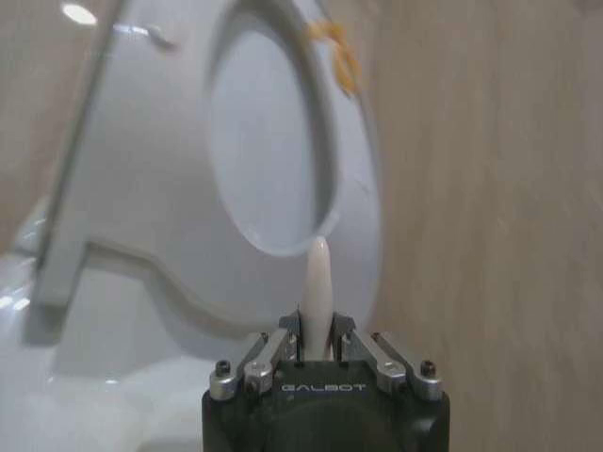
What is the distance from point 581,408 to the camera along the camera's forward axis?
45.6 cm

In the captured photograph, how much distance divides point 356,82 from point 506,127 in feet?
1.174

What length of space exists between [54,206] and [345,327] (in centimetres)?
24.2

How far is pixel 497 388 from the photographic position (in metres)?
0.541

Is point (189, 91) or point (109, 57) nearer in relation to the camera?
point (109, 57)

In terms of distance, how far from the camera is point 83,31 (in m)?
0.507

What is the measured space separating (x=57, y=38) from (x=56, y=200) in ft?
1.199

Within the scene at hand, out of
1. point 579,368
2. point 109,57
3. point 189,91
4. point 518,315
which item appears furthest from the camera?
point 518,315

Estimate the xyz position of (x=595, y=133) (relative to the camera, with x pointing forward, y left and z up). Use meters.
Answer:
(0.522, -0.509, 0.124)

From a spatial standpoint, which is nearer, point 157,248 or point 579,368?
point 157,248

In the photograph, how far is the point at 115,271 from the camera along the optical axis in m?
0.283

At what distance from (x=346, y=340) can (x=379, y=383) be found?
5.0 centimetres

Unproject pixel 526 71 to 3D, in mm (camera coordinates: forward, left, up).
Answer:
(635, -473, 250)

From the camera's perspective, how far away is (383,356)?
134 mm

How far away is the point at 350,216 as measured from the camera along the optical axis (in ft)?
1.407

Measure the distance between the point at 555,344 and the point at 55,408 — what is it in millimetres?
663

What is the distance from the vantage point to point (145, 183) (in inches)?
10.91

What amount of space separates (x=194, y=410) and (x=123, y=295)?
4.31 inches

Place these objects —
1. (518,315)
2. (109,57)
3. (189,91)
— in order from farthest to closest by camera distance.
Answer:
(518,315) > (189,91) > (109,57)

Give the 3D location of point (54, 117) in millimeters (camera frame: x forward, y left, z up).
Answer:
(488, 394, 134)

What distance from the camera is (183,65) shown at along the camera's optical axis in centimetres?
30.0

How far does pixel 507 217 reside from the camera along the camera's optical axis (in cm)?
59.5

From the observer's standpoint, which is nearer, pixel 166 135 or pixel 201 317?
pixel 166 135
